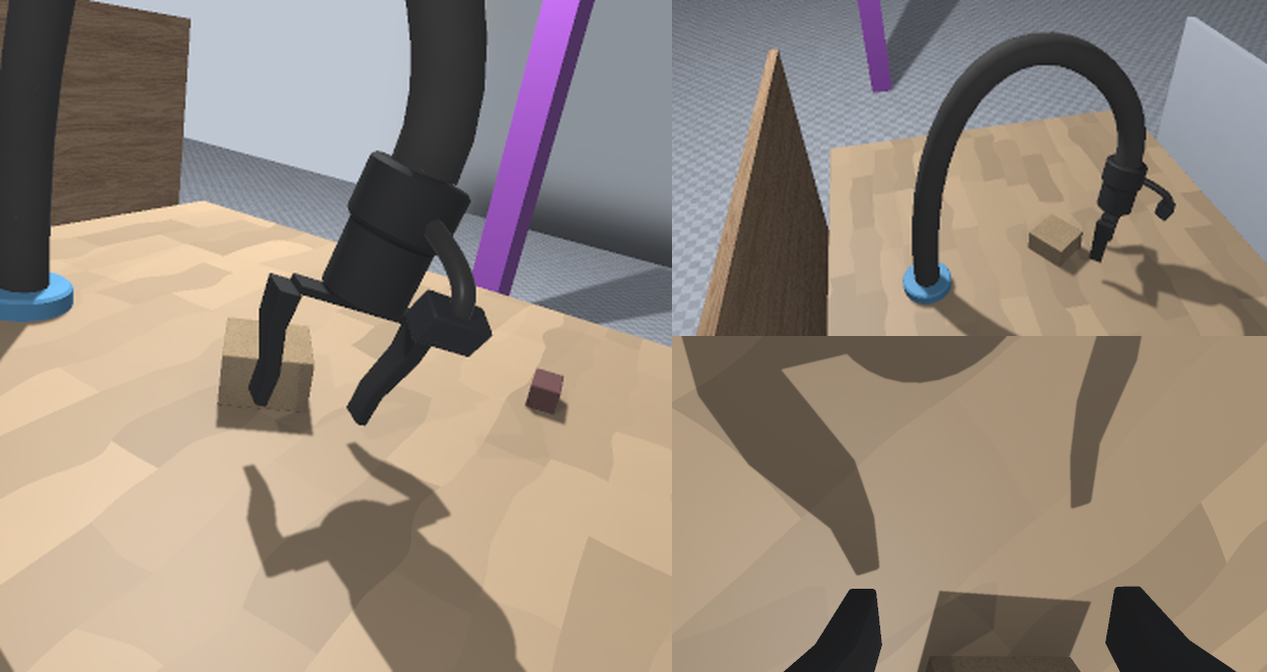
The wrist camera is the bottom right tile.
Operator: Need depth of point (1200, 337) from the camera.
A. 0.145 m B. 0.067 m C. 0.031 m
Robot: A
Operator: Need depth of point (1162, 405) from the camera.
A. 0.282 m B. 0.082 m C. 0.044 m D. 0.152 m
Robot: D
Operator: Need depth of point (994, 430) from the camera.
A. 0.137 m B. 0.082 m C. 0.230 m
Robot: A
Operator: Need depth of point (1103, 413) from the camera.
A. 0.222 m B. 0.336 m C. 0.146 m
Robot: C
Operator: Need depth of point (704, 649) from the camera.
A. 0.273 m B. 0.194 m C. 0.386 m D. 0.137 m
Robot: D
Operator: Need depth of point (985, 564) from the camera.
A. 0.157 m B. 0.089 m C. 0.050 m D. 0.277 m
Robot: A
